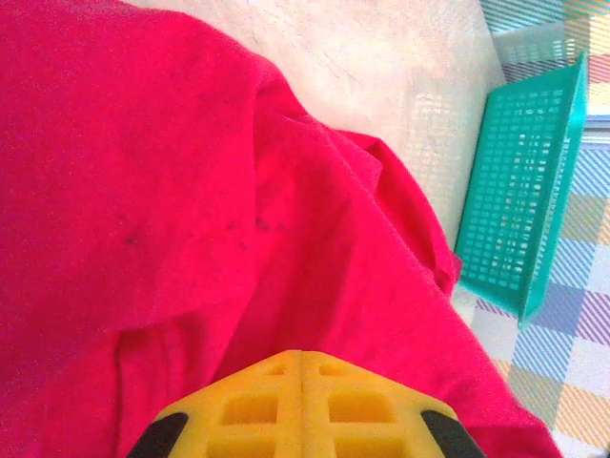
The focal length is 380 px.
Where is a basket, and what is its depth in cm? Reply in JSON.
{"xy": [535, 116], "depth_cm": 46.6}
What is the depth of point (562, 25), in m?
0.453
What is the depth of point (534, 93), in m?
0.471
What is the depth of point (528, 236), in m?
0.457
